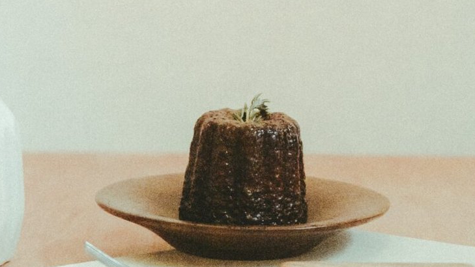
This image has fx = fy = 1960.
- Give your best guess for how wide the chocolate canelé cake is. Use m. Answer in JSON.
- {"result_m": 0.054}
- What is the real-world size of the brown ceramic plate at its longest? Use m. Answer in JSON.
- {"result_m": 0.123}
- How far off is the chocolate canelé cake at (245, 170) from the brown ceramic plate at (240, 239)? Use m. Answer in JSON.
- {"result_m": 0.037}
